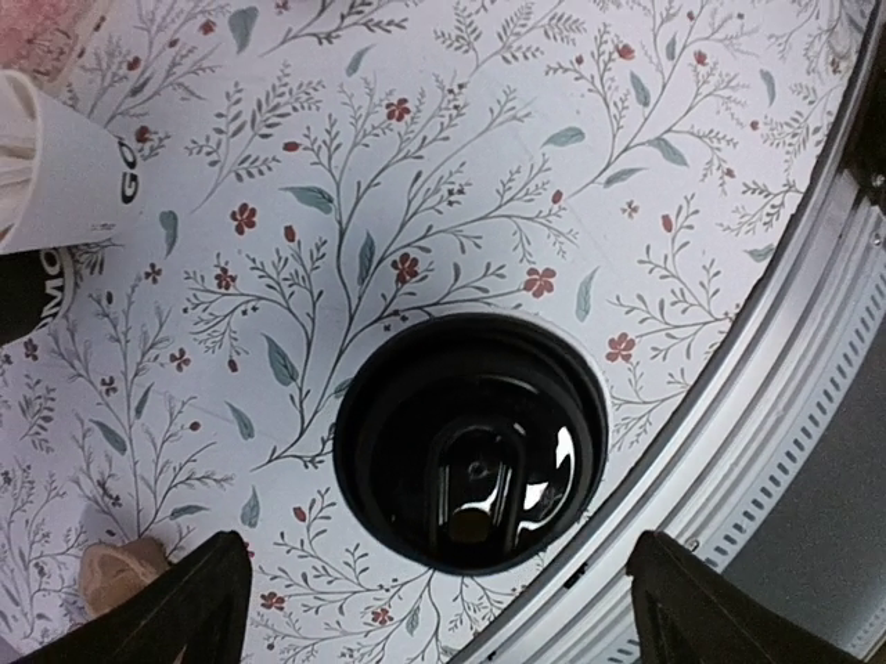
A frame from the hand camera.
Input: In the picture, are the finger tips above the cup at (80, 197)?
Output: no
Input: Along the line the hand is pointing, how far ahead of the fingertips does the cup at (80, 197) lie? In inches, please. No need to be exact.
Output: 5 inches
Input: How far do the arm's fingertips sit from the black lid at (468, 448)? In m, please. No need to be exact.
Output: 0.04 metres
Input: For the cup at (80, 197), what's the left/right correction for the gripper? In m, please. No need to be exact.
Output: left 0.17 metres
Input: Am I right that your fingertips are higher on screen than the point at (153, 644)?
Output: yes
